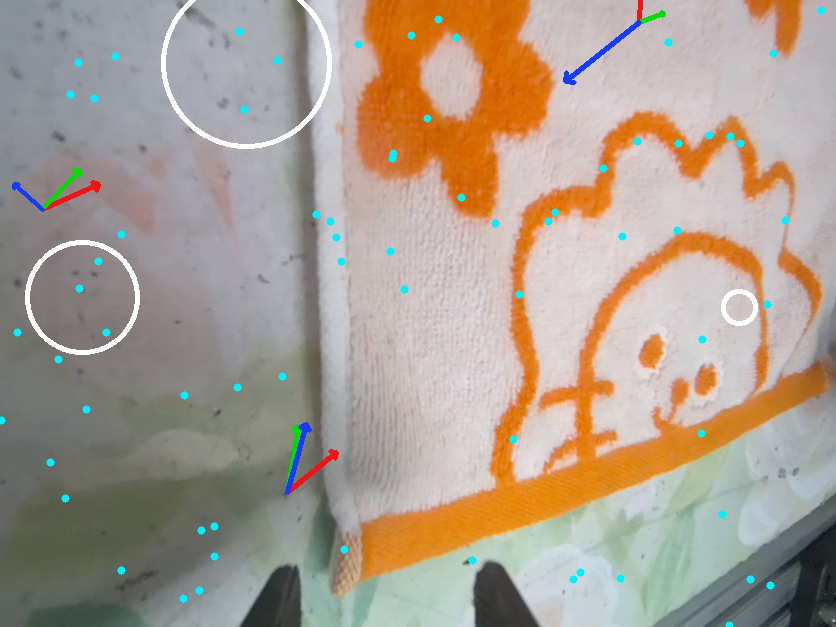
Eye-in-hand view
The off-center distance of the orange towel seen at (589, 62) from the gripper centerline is 51 mm to the right.
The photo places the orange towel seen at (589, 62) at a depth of 128 mm.
